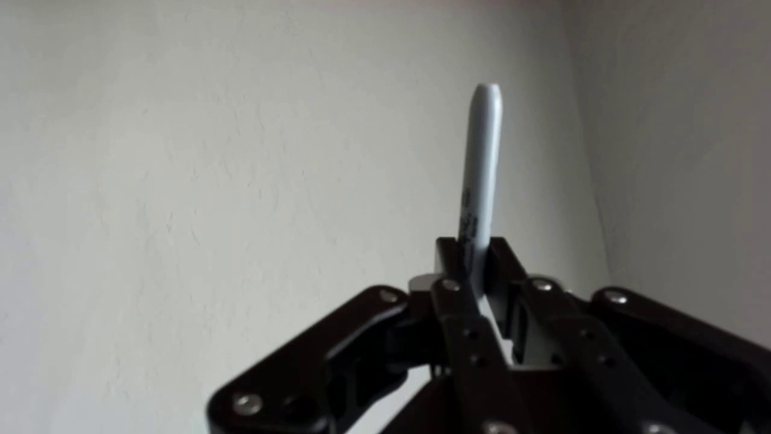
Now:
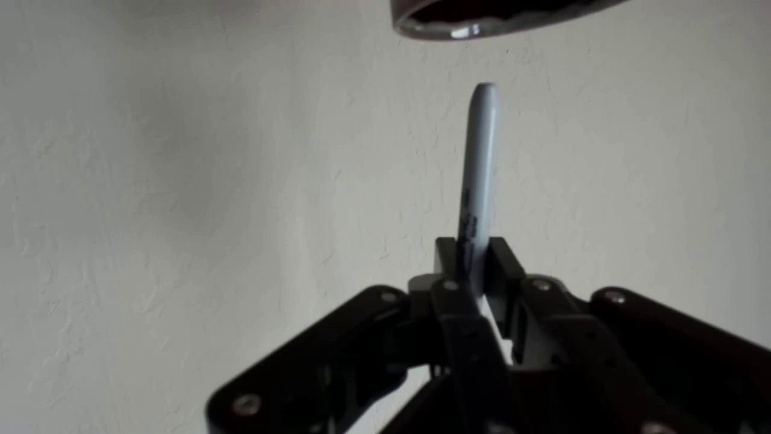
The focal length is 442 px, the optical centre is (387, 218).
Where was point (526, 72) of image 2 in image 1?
[292, 43]
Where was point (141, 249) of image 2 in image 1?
out of view
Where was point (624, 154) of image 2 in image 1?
[376, 103]
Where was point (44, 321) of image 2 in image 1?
out of view
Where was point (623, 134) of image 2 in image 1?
[373, 89]
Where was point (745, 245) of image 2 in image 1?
hidden
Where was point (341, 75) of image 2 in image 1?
[139, 36]
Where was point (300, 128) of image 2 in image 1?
[107, 75]
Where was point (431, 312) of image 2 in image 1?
on the gripper
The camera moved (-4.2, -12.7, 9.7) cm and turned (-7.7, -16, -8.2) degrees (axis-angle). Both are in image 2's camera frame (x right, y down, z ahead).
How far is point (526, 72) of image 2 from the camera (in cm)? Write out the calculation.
In image 1: (292, 43)
Lens distortion: small
Corrected for the turn = (292, 43) rotated by (7.7, 16, 8.2) degrees = (446, -31)
Disparity in y = -31 - 72 = -103 px
Pixels from centre = -31 - 218 = -249 px
Depth = (focal length * move down - pixels from centre * move ahead) / disparity = (442 * (-12.7) - (-249) * 9.7) / (-103) = (-5613.4 - (-2415.3)) / (-103) = -3198.1 / (-103) = 31.0 cm
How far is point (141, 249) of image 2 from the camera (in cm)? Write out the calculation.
In image 1: out of view, so can't triangulate
Depth by eye ~ 25.6 cm
